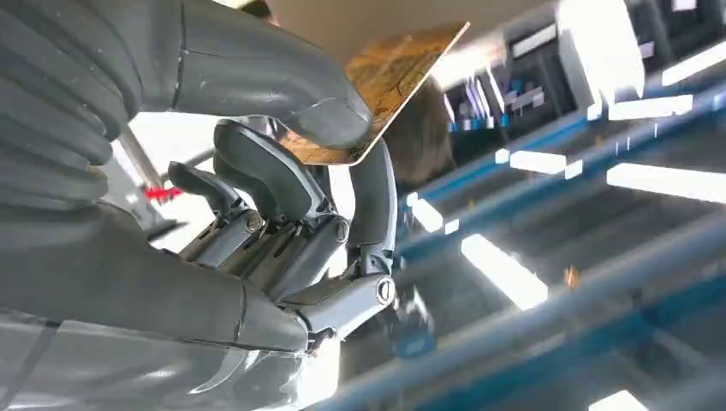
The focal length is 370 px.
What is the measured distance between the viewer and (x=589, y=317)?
2.350 metres

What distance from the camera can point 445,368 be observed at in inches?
94.22

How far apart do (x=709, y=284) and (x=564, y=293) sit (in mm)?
737

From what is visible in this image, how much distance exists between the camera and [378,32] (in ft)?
1.072

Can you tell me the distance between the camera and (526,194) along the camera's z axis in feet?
13.226

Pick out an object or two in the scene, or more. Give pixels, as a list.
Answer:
- card (402, 72)

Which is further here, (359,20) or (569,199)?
(569,199)

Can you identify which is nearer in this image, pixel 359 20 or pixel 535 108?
pixel 359 20

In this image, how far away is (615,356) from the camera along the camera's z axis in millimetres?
2078

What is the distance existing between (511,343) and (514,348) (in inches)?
1.45

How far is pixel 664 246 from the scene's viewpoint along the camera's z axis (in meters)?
2.300

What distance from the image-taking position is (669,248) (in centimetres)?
228.2

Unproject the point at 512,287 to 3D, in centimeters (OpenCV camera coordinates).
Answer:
(111.1, 59.1, 276.0)

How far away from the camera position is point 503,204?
4.036m

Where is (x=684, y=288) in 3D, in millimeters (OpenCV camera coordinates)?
(1831, 462, 2093)

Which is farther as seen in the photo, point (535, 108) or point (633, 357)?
point (535, 108)

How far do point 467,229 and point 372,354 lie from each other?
1.761 meters

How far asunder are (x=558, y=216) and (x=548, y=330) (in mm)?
1752
